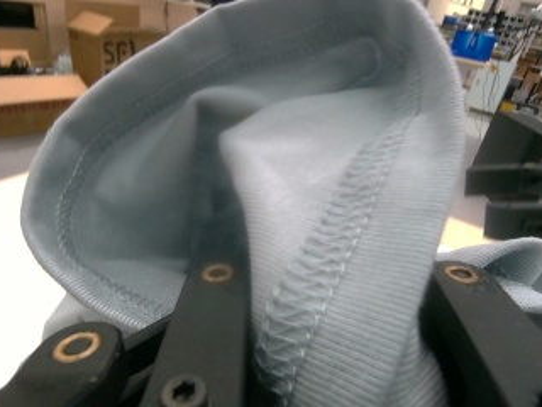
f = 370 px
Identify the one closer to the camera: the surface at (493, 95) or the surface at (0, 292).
Out of the surface at (493, 95) and the surface at (0, 292), closest to the camera is the surface at (0, 292).
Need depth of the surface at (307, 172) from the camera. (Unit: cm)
The distance from the camera to the surface at (307, 172) comes out to 8 cm.
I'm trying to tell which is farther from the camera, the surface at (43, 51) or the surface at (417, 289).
Between the surface at (43, 51) and the surface at (417, 289), the object deeper in the scene is the surface at (43, 51).
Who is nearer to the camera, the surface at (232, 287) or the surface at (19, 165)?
In the depth comparison of the surface at (232, 287) and the surface at (19, 165), the closer one is the surface at (232, 287).
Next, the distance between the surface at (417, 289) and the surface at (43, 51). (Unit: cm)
The real-world distance between the surface at (417, 289) and the surface at (43, 51) is approximately 266 cm.
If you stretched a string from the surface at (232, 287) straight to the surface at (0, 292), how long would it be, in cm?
The segment joining the surface at (232, 287) and the surface at (0, 292) has a length of 24 cm.
